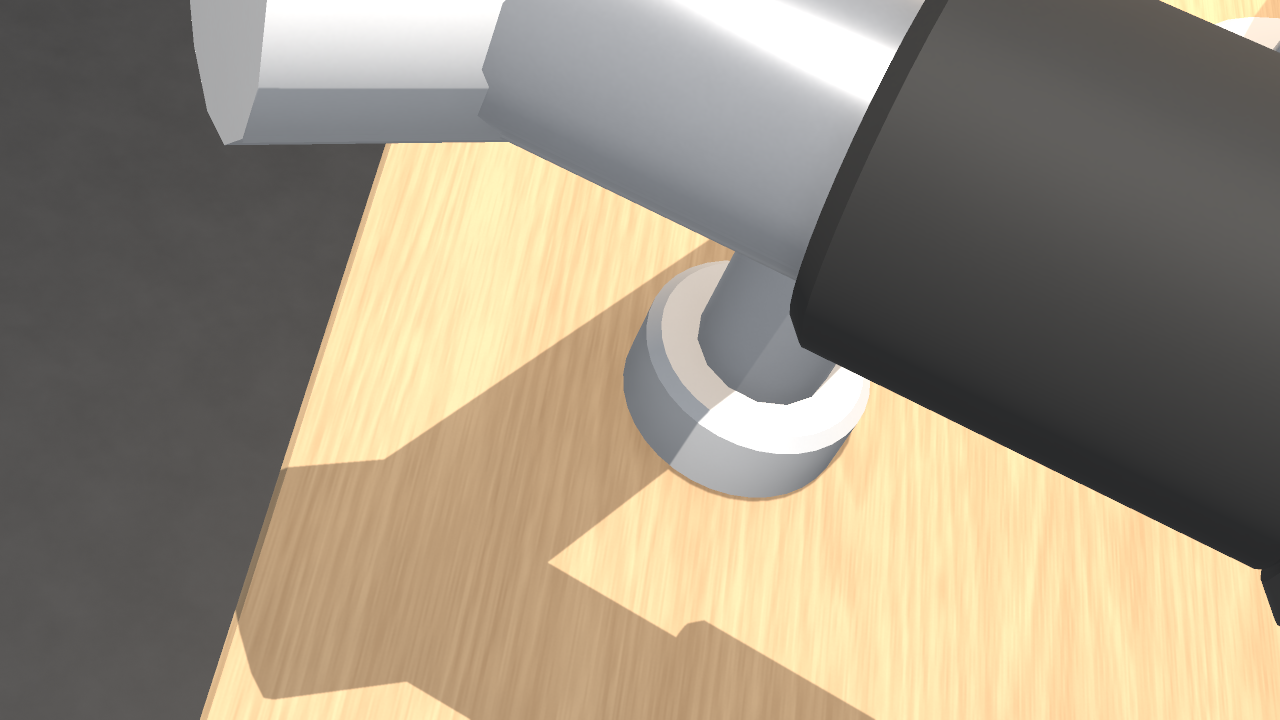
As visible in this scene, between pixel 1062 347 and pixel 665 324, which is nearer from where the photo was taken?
pixel 1062 347

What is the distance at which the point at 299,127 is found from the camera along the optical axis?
0.798 feet

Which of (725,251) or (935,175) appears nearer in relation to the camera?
(935,175)

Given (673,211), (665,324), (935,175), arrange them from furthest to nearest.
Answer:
1. (665,324)
2. (673,211)
3. (935,175)

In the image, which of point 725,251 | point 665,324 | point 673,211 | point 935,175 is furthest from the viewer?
point 725,251

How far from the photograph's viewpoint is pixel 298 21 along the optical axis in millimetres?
227

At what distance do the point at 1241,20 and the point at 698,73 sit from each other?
62.9 centimetres

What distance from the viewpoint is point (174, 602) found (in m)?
1.47

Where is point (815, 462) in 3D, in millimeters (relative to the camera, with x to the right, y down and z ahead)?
(58, 34, 589)

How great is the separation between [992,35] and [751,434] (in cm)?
35.9

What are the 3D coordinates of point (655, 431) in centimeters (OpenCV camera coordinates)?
(0.5, 2.4, 58.9)

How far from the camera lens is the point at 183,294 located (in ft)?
5.43

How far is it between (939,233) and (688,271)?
391mm

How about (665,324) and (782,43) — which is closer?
(782,43)

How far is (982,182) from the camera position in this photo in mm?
215

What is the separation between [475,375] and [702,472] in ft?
0.27

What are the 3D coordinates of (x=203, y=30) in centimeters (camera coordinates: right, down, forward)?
(-6.5, -4.9, 26.5)

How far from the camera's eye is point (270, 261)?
1.71 meters

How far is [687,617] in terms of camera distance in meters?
0.56

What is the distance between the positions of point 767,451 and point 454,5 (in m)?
0.35

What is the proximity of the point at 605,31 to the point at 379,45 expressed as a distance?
0.03 metres

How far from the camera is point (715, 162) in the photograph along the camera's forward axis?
0.23m

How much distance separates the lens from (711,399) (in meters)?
0.57
